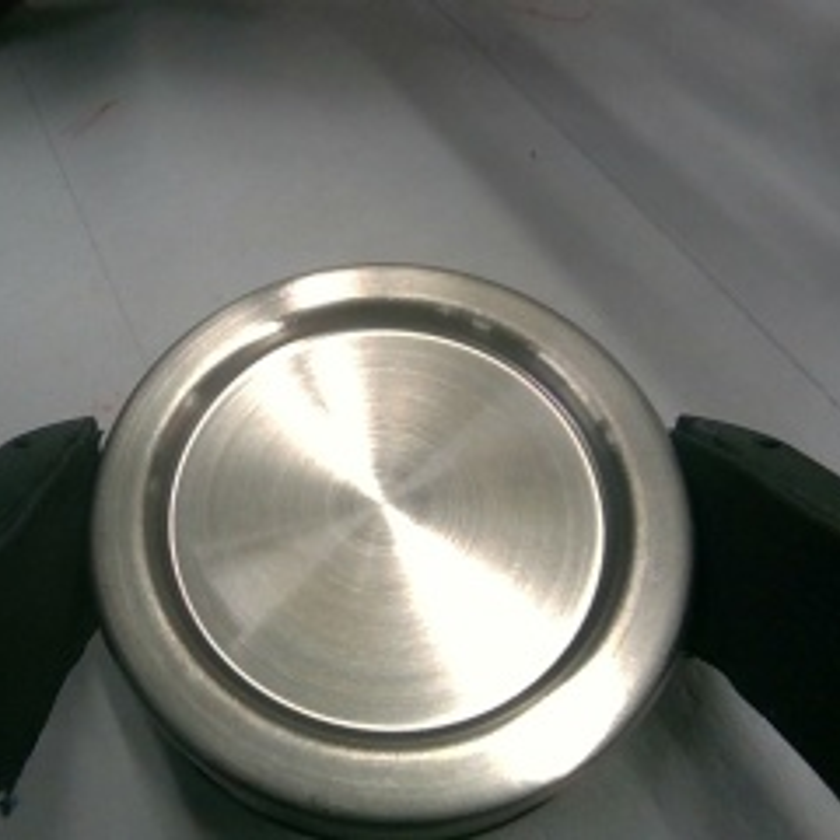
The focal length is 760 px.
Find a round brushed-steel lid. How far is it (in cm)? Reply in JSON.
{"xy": [393, 540], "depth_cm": 7.8}
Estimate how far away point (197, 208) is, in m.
0.143
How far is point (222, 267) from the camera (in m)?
0.135
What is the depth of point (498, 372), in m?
0.086
